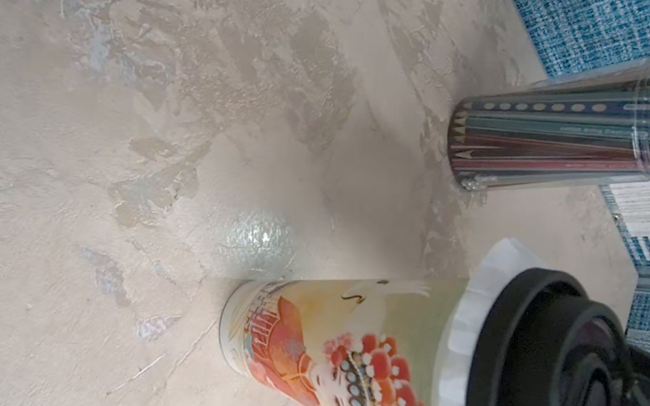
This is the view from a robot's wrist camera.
The distance from the camera to the black round lid near (522, 380) is 175 mm.
Checking point (439, 190) against the milk tea cup near (337, 365), the farther from the camera turns out to be point (439, 190).
In this image, the depth of the leak-proof paper near (452, 365) is roughly 176 mm.
The distance between the lens and point (257, 127) is 319 mm.
From the camera's viewpoint, the farther of point (31, 63) and point (493, 123) is point (493, 123).
